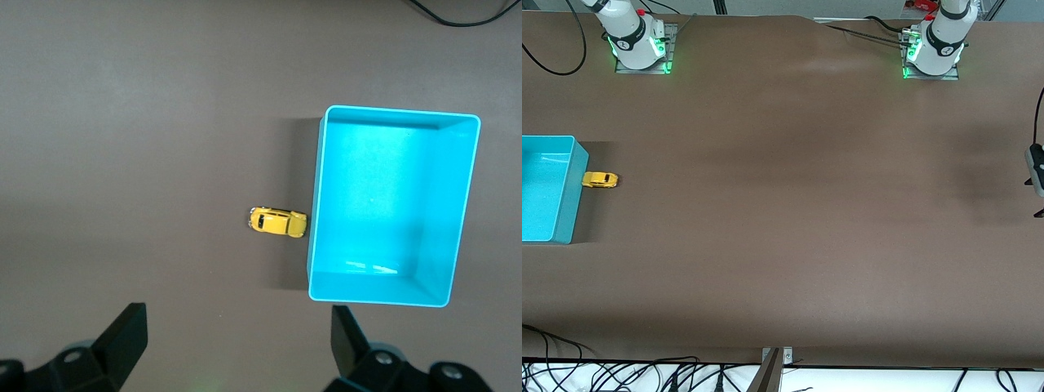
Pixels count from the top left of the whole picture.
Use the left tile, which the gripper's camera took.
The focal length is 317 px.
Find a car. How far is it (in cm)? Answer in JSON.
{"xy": [277, 223], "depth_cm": 58.4}
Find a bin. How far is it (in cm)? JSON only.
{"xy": [391, 197], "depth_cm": 61.3}
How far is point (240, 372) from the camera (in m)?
0.68
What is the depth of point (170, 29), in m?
0.56
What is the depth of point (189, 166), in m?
0.60
